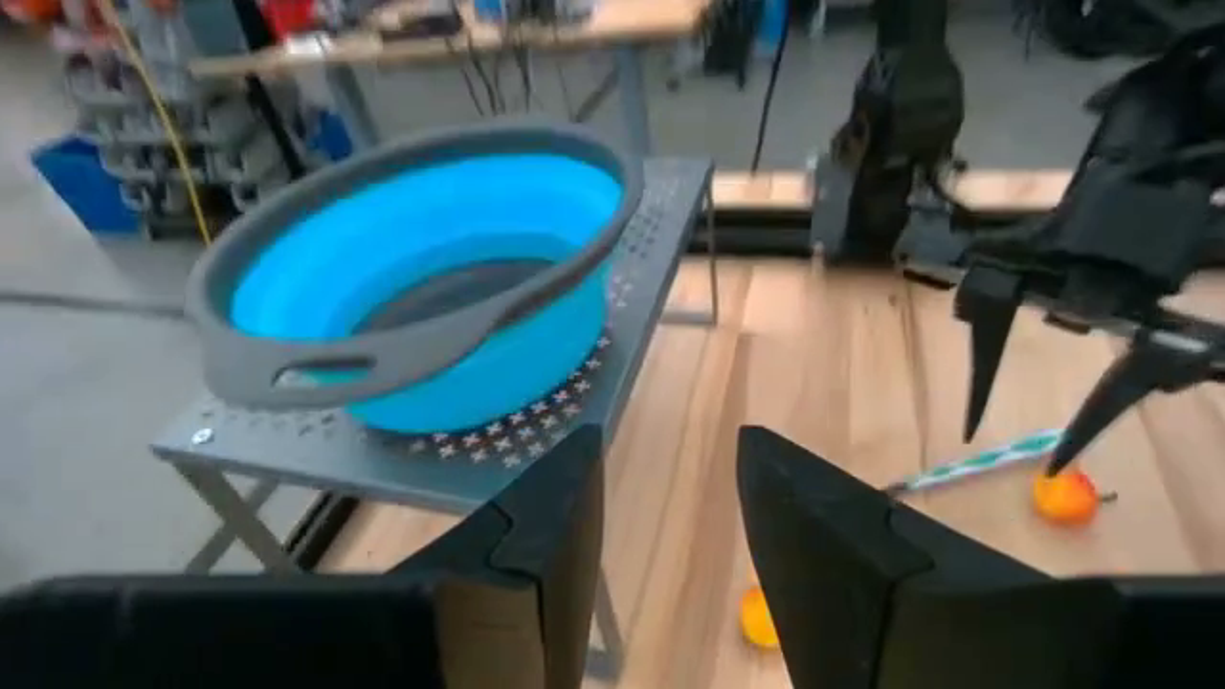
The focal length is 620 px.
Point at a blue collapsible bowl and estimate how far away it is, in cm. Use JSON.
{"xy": [402, 284], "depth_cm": 35.3}
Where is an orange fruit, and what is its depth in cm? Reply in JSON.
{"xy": [1065, 494], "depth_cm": 35.8}
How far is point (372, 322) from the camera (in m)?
0.334
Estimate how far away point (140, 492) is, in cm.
173.1
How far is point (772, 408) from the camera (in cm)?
47.1
